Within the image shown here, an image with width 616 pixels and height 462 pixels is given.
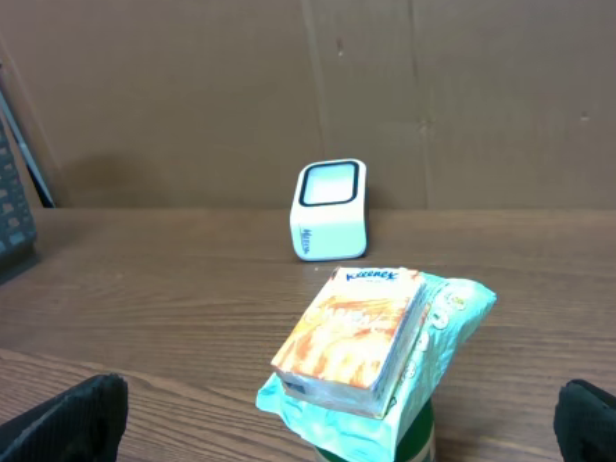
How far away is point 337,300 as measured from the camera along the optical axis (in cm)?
23.0

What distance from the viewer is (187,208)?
83.7cm

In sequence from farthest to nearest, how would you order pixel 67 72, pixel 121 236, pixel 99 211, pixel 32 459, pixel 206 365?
pixel 99 211, pixel 67 72, pixel 121 236, pixel 206 365, pixel 32 459

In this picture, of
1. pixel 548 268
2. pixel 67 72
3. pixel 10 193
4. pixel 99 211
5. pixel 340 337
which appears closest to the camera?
pixel 340 337

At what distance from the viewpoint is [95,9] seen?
74.3 cm

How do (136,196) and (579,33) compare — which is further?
(136,196)

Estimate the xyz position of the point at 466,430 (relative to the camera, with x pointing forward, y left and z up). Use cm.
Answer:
(29.1, -10.7, -13.4)

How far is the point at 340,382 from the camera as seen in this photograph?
0.620 ft

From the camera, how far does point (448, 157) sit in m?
0.593

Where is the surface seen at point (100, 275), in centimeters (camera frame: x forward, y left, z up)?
(63.1, 27.9, -6.0)

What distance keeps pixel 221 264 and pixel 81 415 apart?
0.515 meters

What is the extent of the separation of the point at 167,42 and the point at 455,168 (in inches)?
18.78

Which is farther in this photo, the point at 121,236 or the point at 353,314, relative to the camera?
the point at 121,236

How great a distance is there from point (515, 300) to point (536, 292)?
0.024 metres

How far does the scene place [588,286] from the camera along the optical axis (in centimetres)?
40.3

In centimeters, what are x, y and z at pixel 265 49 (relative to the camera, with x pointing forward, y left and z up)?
(64.3, 5.8, 25.6)

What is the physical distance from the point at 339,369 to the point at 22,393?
14.43 inches

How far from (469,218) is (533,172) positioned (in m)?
0.098

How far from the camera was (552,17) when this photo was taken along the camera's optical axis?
18.61 inches

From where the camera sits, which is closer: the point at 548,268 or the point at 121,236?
the point at 548,268

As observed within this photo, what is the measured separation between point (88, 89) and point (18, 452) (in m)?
0.882

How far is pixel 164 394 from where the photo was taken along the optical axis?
38.6 cm

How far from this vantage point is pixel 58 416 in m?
0.077
